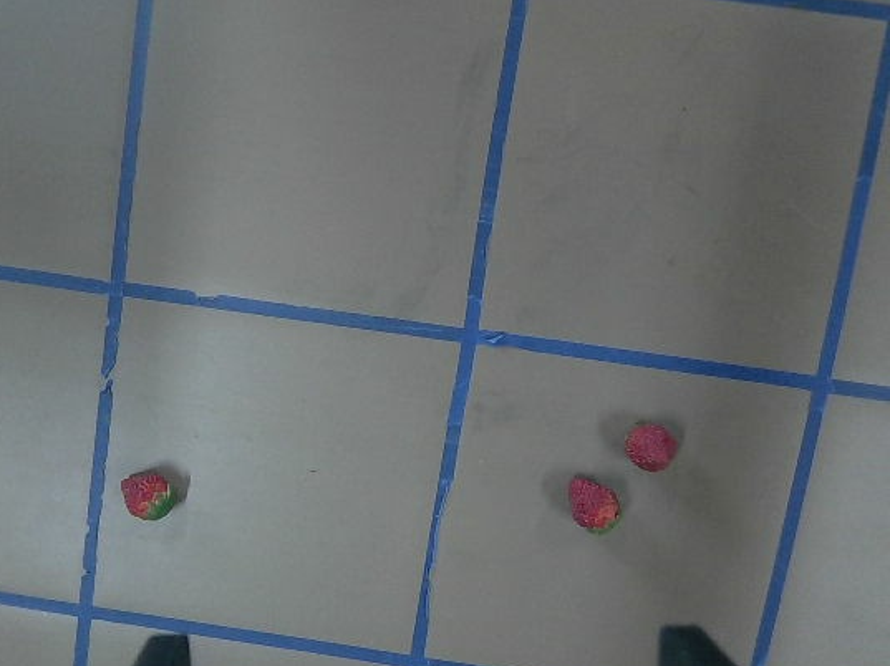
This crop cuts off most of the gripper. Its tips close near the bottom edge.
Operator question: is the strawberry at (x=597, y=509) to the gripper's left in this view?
No

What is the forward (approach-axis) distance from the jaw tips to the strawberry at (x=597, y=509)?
The strawberry at (x=597, y=509): 336mm.

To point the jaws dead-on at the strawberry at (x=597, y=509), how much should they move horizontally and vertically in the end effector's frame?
Move 138mm to the right and 67mm down.

